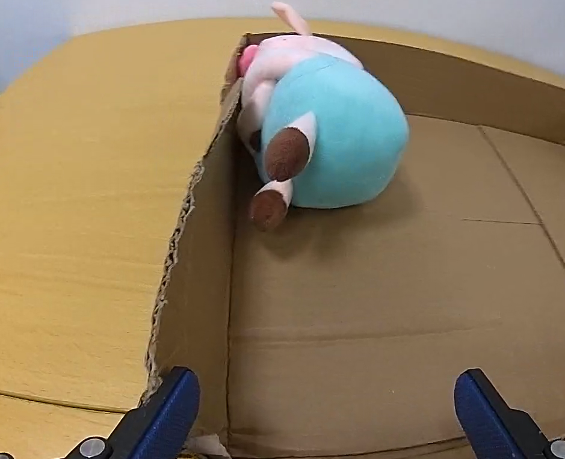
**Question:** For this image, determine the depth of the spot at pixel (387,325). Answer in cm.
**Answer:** It's about 19.1 cm away.

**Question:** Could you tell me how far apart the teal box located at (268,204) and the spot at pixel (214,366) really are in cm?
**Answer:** This photo doesn't show any teal box.

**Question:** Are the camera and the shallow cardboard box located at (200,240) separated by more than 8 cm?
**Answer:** yes

